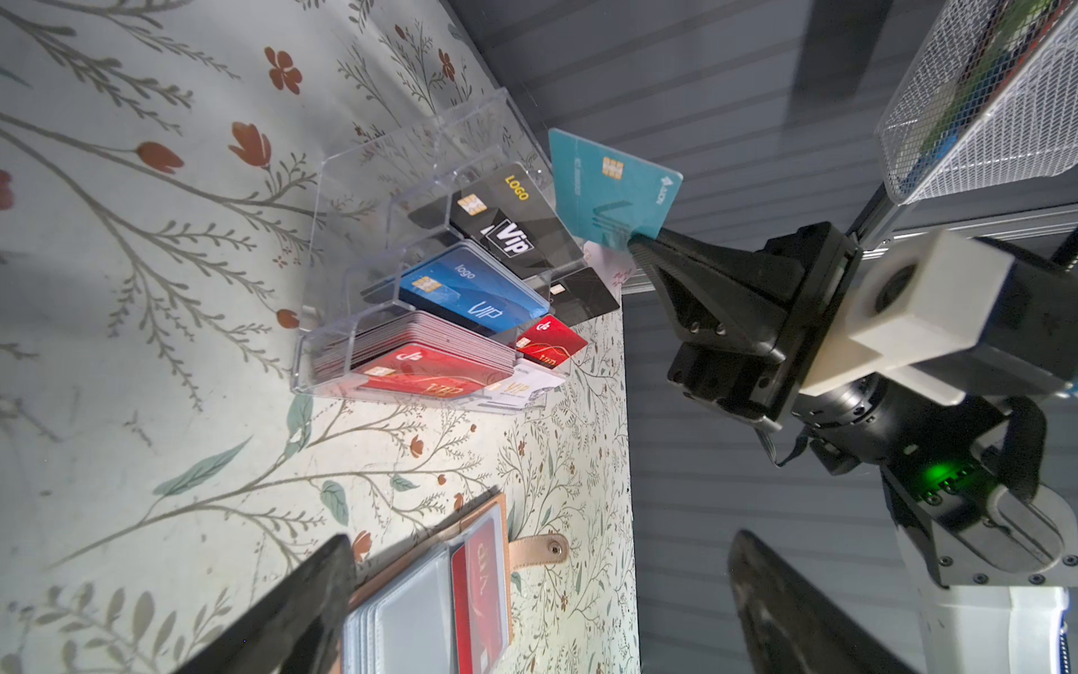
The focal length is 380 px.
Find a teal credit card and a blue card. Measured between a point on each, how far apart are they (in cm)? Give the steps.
Teal credit card: at (615, 192), depth ≈ 16.7 cm
Blue card: at (458, 286), depth ≈ 17.3 cm
Offset in the image plane ≈ 8.0 cm
Depth offset = 17.3 − 16.7 = 0.6 cm
Distance = √(offset in the image plane² + depth offset²) = √(8.0² + 0.6²) = 8.0 cm
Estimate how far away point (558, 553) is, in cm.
30.3
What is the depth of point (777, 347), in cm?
18.1
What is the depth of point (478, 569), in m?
0.247
